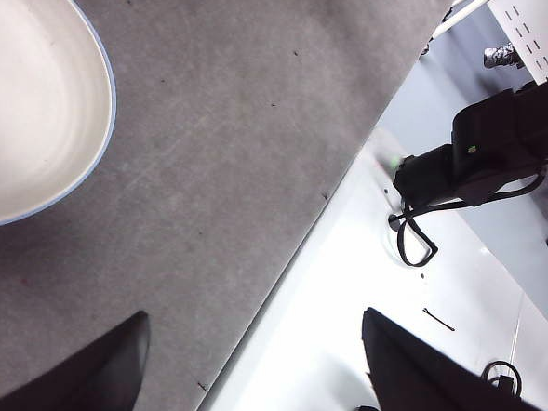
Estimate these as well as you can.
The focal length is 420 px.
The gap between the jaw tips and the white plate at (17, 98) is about 9.6 inches.
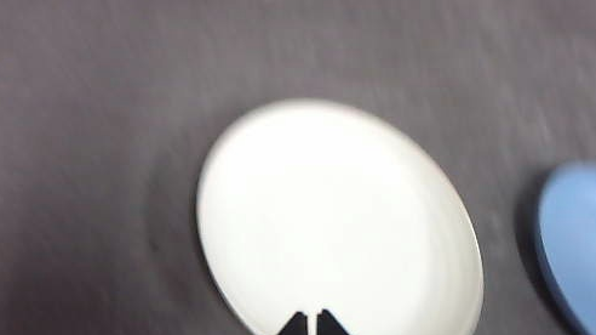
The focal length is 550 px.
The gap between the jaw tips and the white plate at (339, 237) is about 10.1 inches.
